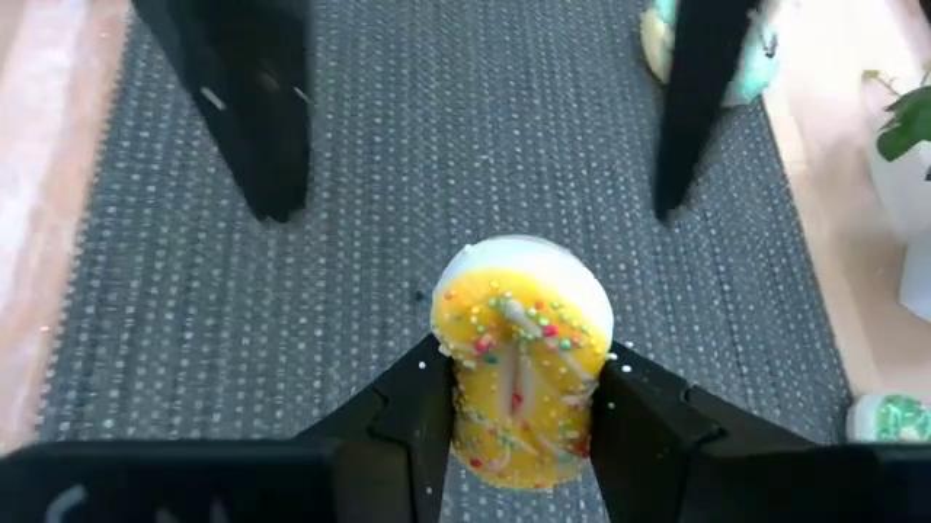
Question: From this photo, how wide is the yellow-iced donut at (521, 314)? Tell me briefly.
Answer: Close to 2.7 centimetres.

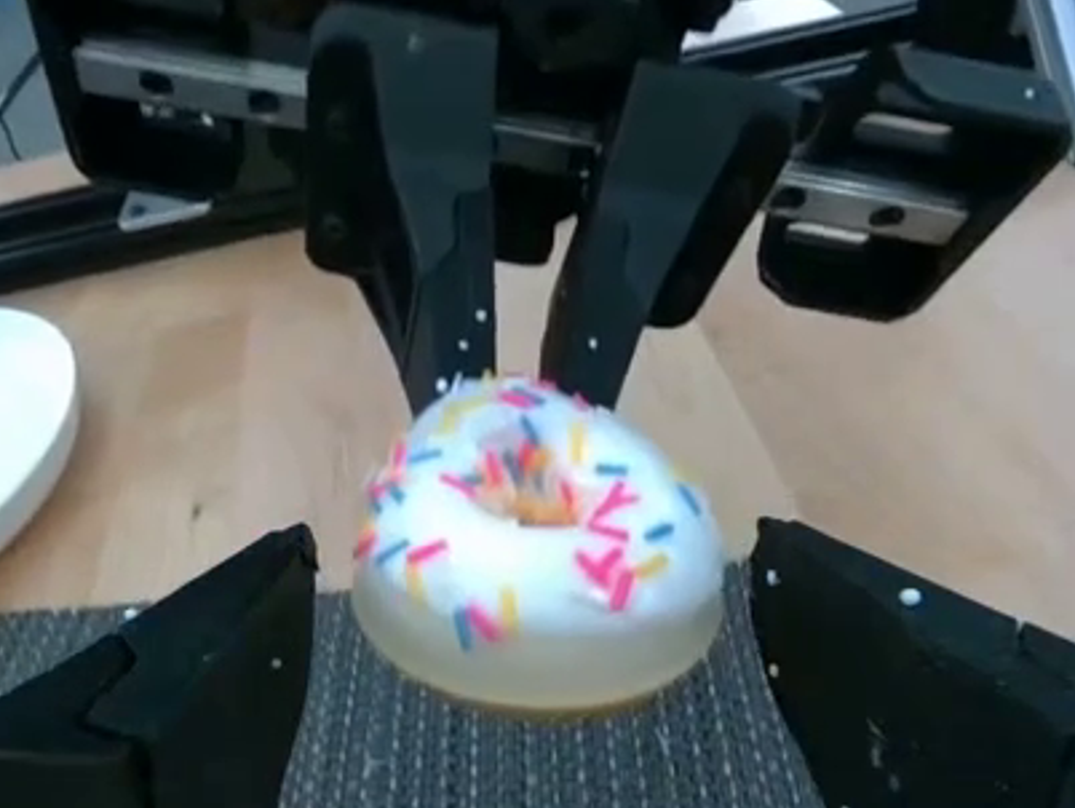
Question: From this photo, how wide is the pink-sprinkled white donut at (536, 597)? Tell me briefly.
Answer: Close to 4.2 centimetres.

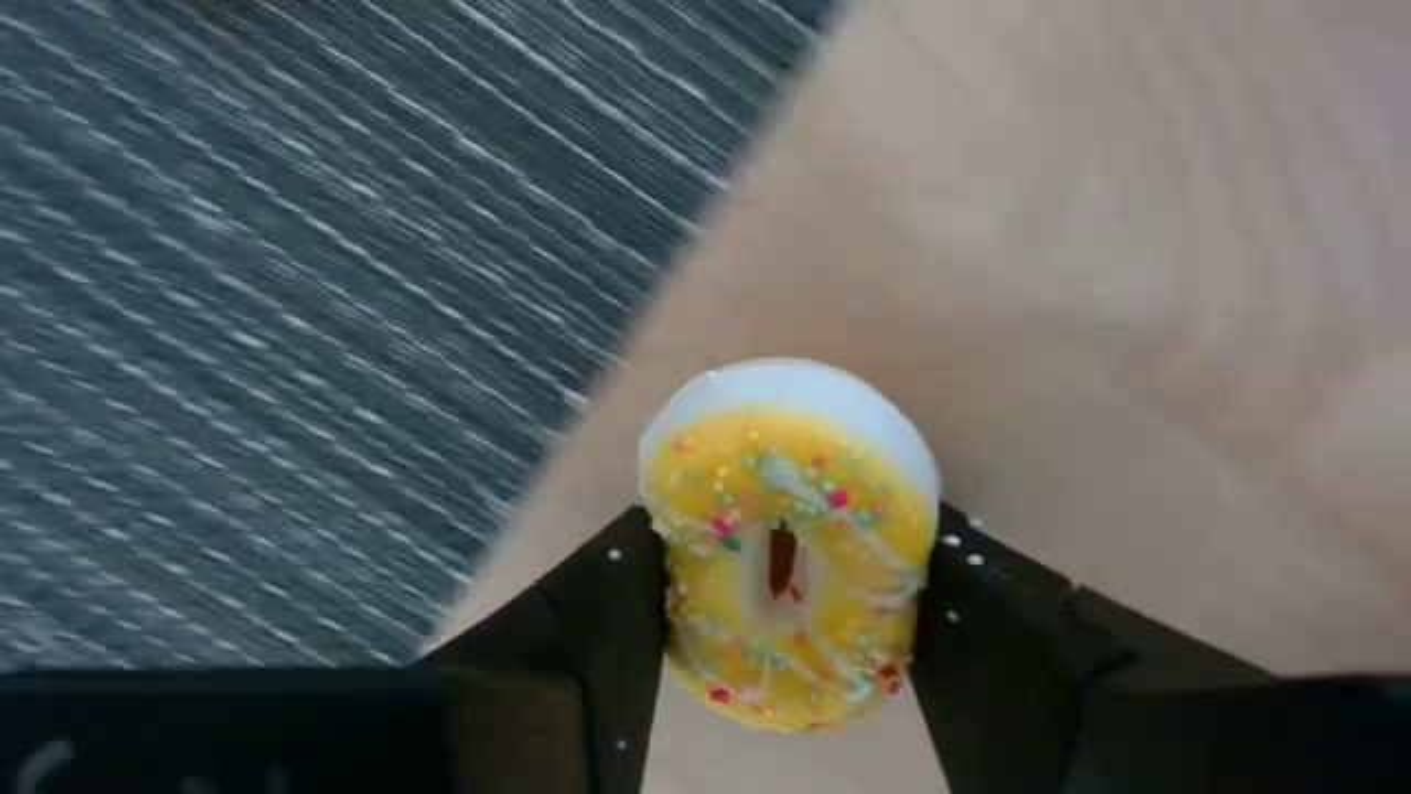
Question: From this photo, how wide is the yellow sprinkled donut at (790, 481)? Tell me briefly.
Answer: Close to 3.2 centimetres.

